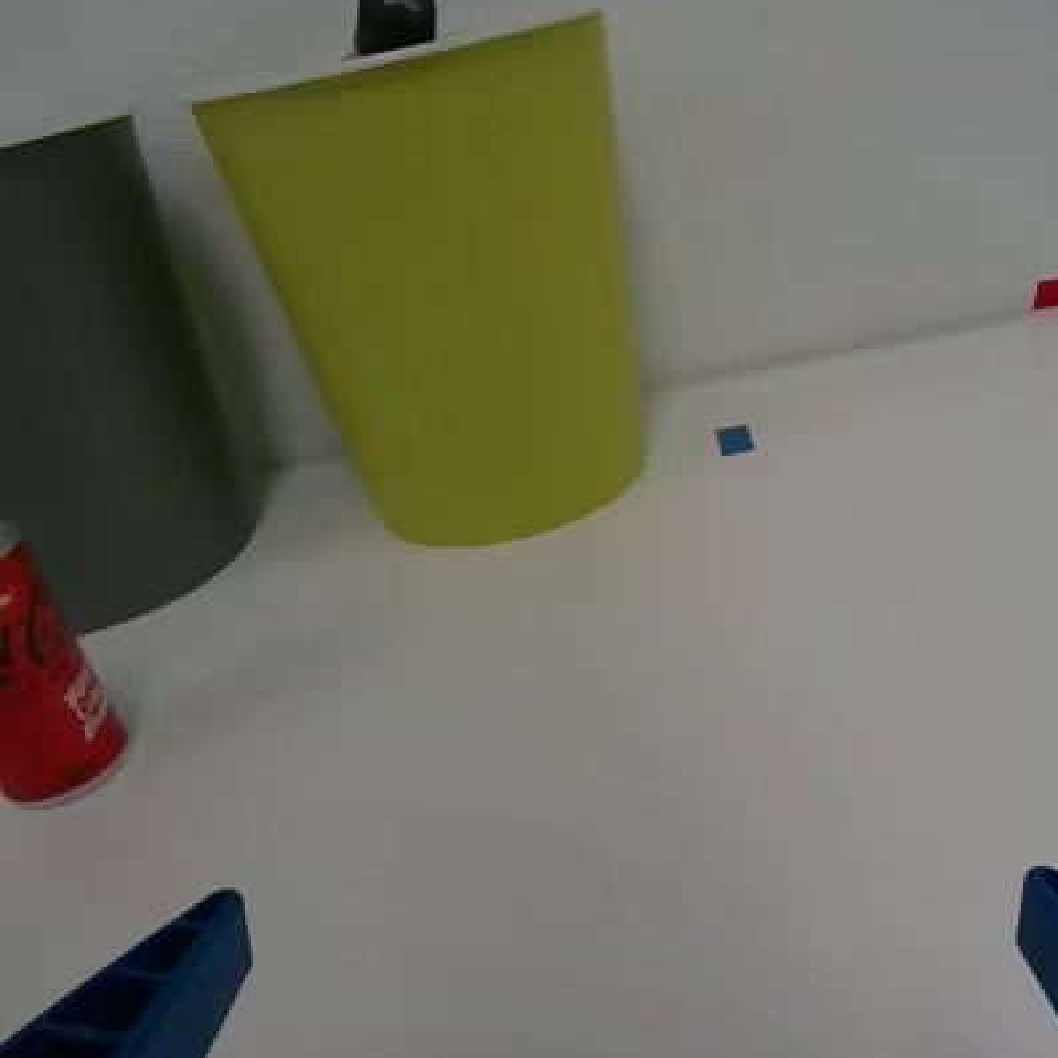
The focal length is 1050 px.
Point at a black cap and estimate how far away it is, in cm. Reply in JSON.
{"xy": [398, 11], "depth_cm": 40.2}
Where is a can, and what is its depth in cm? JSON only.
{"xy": [46, 686], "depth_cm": 39.9}
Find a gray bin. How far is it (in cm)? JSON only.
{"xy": [107, 390], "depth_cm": 50.0}
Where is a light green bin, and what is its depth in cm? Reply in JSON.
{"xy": [451, 275], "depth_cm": 46.1}
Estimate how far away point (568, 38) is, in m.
0.44
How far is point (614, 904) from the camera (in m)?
0.32
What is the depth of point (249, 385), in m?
0.67
